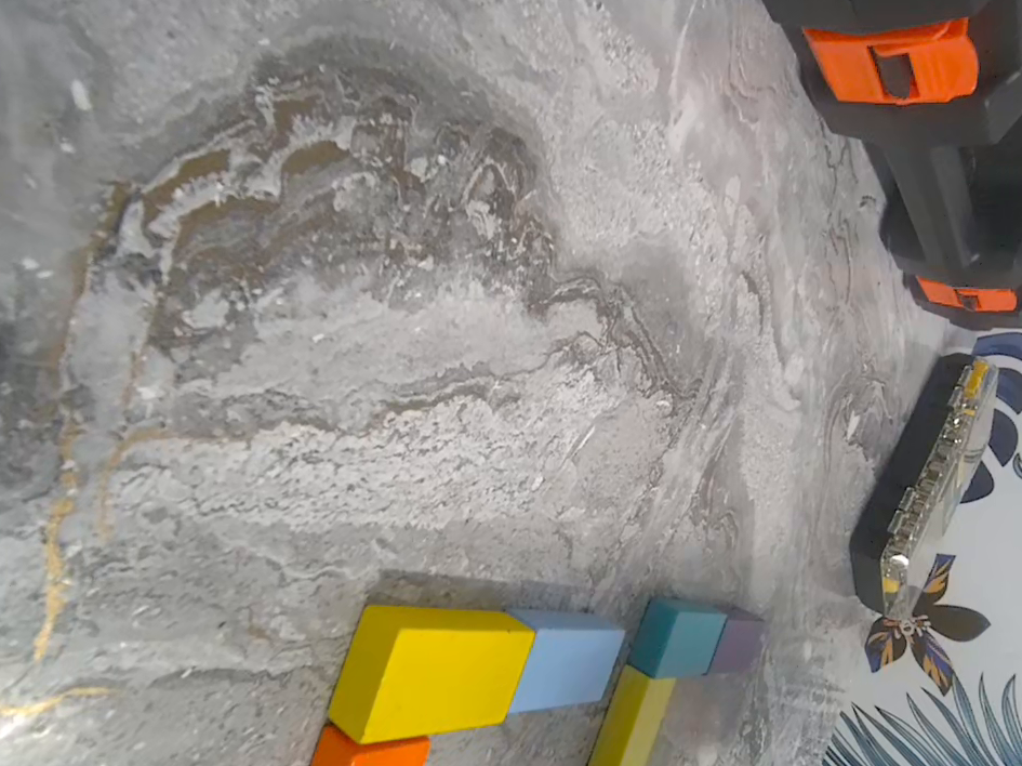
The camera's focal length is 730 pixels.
<question>Please work out how wide the short yellow block near column 429, row 676 is.</question>
<answer>about 3.4 centimeters</answer>
<question>Which is nearer in depth, the teal block near column 682, row 626 or the short yellow block near column 429, row 676?</question>
<answer>the short yellow block</answer>
